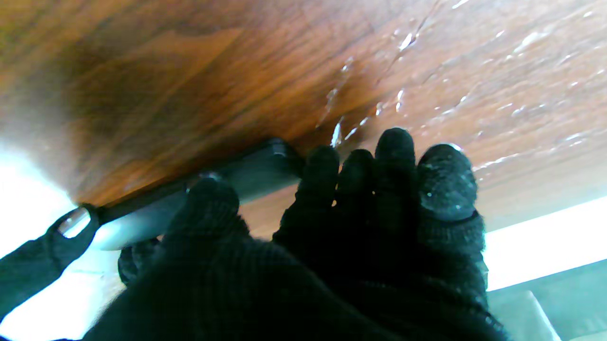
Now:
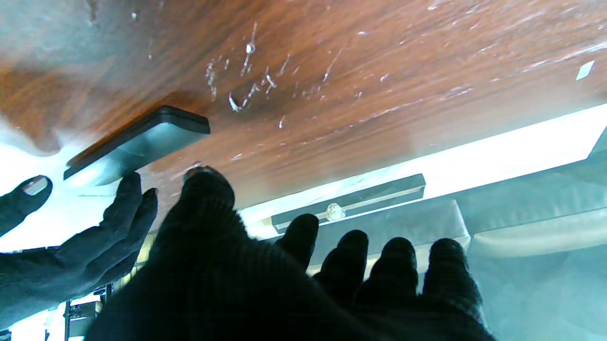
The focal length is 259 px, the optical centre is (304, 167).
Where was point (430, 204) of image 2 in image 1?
[500, 296]
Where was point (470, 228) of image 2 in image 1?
[560, 330]
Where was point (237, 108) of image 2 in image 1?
[336, 142]
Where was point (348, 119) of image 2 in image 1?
hidden
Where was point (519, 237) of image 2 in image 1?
out of view
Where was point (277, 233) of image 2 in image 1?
hidden
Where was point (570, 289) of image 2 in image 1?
out of view
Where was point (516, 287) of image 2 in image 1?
out of view
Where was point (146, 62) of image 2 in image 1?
[270, 46]
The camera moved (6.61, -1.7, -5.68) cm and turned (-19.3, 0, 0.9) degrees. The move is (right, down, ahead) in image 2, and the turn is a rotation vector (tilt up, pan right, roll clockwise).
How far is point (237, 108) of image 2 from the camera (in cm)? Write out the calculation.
Same point in image 1: (336, 142)
Lens distortion: small
With the camera's turn undone = (336, 142) rotated by (19.3, 0, -0.9) degrees = (338, 47)
Parallax in x = 338 - 237 = 101 px
Pixels from centre = 338 - 304 = 34 px
Depth = (focal length * move right - pixels from centre * move ahead) / parallax = (259 * 6.61 - 34 * (-5.68)) / 101 = (1711.99 - (-193.12)) / 101 = 1905.11 / 101 = 18.9 cm
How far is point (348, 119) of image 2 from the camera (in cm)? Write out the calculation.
Same point in image 1: hidden, so can't triangulate
Estimated depth ~ 24.2 cm
